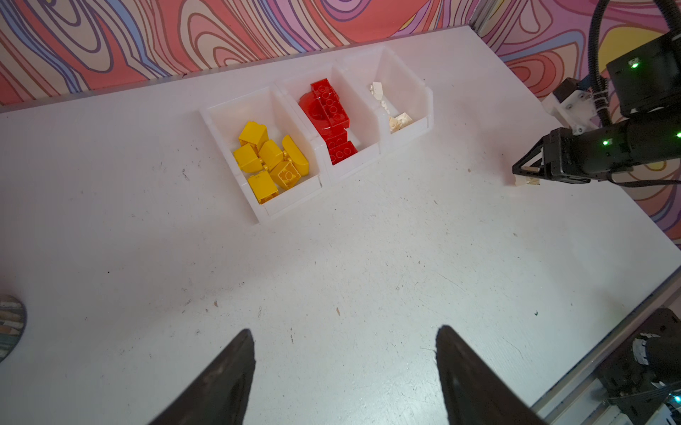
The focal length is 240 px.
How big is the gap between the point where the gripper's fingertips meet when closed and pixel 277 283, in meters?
0.27

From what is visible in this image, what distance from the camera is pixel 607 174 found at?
0.34 metres

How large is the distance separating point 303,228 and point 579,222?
0.52 meters

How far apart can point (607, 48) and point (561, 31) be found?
105mm

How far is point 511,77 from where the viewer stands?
61.9cm

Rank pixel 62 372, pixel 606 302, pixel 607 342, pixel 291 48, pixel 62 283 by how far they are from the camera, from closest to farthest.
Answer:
pixel 62 372 < pixel 62 283 < pixel 607 342 < pixel 606 302 < pixel 291 48

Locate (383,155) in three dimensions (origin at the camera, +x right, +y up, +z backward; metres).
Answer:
(0.071, 0.087, -0.418)

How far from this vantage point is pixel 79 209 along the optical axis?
34.3 cm

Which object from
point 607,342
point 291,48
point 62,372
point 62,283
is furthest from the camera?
point 291,48

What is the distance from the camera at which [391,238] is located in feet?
1.28

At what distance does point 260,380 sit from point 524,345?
376mm

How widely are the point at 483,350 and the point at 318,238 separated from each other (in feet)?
0.93

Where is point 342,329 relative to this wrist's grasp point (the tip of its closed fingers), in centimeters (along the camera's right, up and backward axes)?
(0.0, -10.5, -23.5)

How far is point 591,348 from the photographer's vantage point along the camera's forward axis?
367 mm

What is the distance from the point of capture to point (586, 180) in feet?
1.20

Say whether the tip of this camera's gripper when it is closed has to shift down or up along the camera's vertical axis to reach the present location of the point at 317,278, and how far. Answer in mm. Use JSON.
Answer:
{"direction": "down", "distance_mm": 46}

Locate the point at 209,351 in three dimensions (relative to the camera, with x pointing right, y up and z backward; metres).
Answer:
(-0.166, -0.168, -0.298)

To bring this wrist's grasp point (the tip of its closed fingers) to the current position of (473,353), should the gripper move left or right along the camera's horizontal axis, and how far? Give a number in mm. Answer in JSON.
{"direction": "right", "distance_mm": 44}

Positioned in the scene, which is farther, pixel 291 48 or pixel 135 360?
pixel 291 48

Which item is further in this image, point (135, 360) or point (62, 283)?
point (62, 283)

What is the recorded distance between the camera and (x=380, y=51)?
1.536 ft

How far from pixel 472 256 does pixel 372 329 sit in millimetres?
204

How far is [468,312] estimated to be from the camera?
1.188 ft

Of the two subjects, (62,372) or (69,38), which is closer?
(62,372)

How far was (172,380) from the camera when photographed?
0.28 m

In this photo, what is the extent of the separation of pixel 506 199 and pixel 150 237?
60.4cm

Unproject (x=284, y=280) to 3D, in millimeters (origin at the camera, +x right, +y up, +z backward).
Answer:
(-84, -97, -343)
